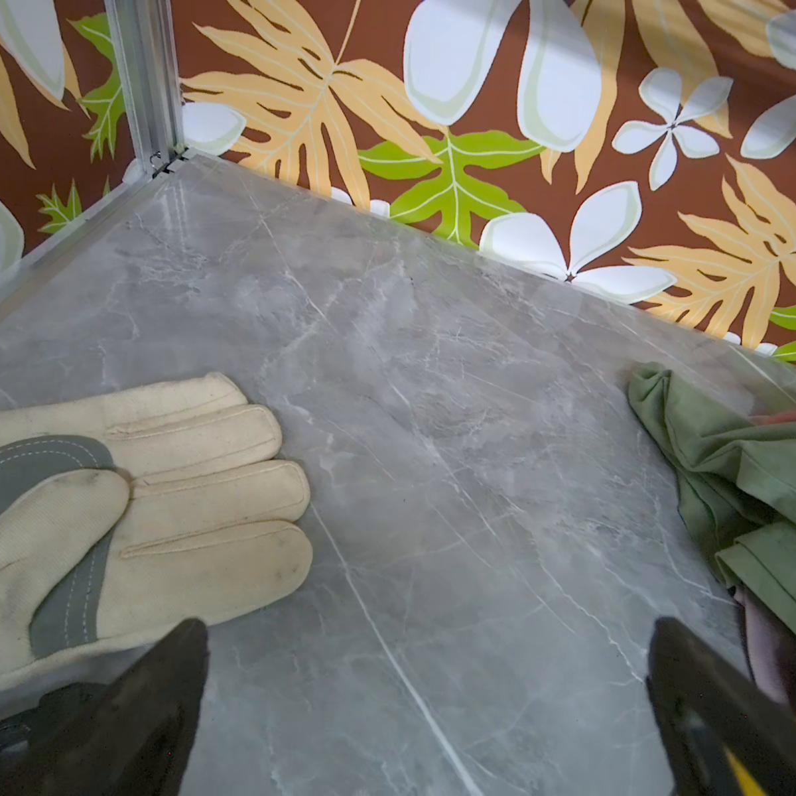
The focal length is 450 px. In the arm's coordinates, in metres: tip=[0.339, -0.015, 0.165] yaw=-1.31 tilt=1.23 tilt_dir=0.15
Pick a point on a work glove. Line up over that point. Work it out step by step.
Work glove: pixel (34, 516)
Spot straight below the gripper: (329, 751)
Offset right in the picture ≈ -0.150 m
Offset up in the picture ≈ 0.077 m
Picture right, in the arm's axes = (cos(yaw), sin(yaw)) = (cos(-1.31), sin(-1.31)) = (0.258, -0.966)
Picture up, in the arm's axes = (-sin(yaw), cos(yaw)) = (0.966, 0.258)
Move = offset right × picture right + offset up × picture up = -0.150 × (0.258, -0.966) + 0.077 × (0.966, 0.258) = (0.036, 0.165) m
New position = tip + move = (0.339, -0.015) + (0.036, 0.165) = (0.375, 0.150) m
Distance to move = √(0.036² + 0.165²) = 0.169 m
Lined up already (within 0.02 m)? 0.169 ≥ 0.02, so no
